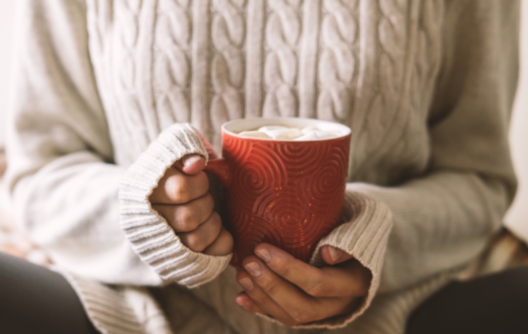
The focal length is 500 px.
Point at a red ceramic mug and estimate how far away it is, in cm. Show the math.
Position in the image: (281, 186)
Opposite edges: (232, 264), (327, 122)
Size in the image = √((327 - 232)² + (264 - 122)²) = 171 px
True size ≈ 11.5 cm
Depth = focal length · true size / size in the image = 500 · 11.5 / 171 = 33.6 cm
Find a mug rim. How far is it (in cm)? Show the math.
Position in the image: (288, 121)
Opposite edges: (222, 126), (349, 127)
Size in the image = √((349 - 222)² + (127 - 126)²) = 127 px
True size ≈ 9.4 cm
Depth = focal length · true size / size in the image = 500 · 9.4 / 127 = 37.0 cm
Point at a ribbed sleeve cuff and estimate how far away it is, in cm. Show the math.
Position in the image: (152, 223)
Opposite edges: (152, 143), (176, 282)
Size in the image = √((176 - 152)² + (282 - 143)²) = 141 px
True size ≈ 9.5 cm
Depth = focal length · true size / size in the image = 500 · 9.5 / 141 = 33.7 cm
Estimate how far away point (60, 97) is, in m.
0.495
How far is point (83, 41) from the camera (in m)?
0.496
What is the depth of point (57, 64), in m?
0.500
